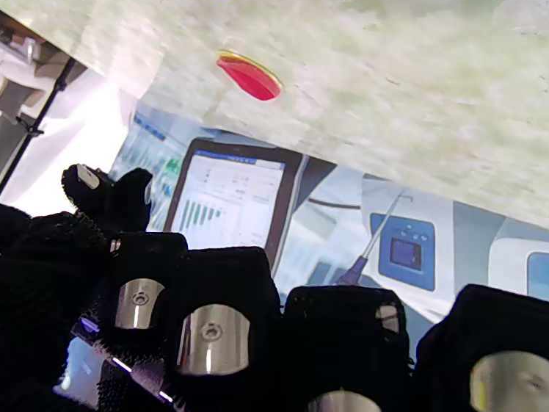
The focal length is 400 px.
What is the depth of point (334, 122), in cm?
48.7
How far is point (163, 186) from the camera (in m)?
1.133
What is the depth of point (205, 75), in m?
0.548
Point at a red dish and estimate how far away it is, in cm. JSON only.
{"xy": [248, 76], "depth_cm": 45.7}
